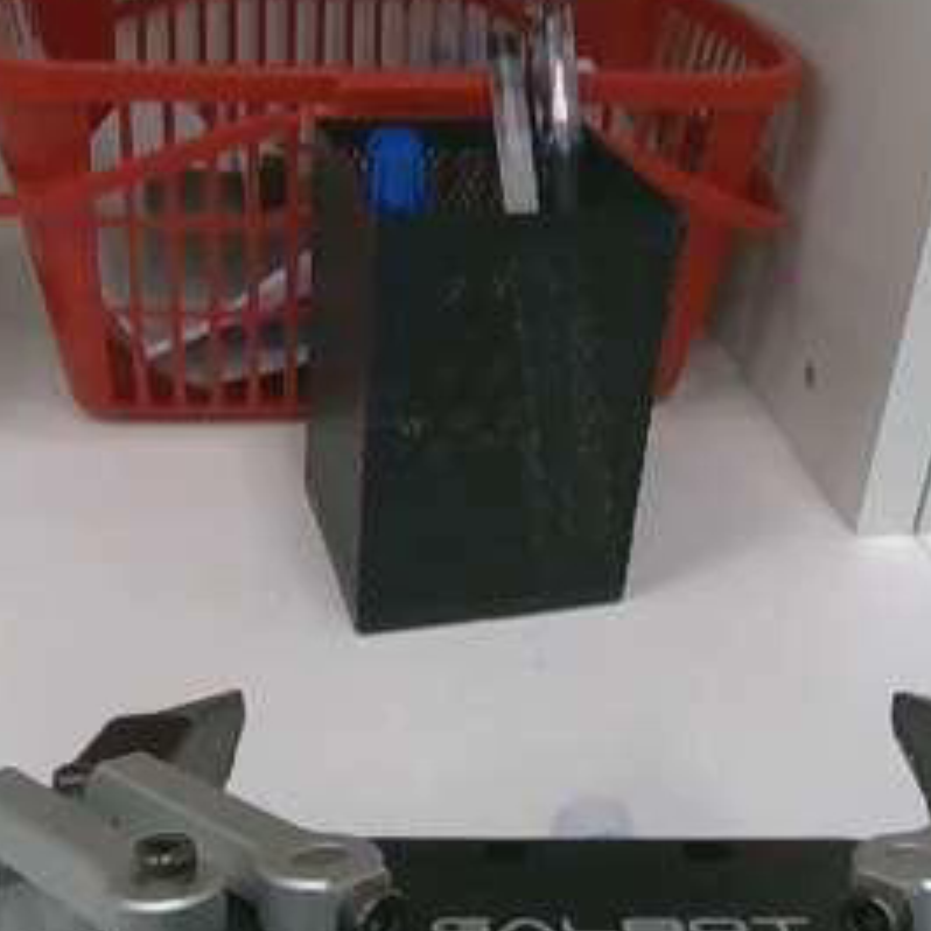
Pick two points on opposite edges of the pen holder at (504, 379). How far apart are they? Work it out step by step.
Actual size ≈ 8.4 cm
Edge pixels: (314, 375), (650, 383)
Apparent size = √((650 − 314)² + (383 − 375)²) = 336 px
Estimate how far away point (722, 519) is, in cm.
40.0
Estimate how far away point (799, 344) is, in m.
0.432
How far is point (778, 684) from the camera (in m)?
0.337
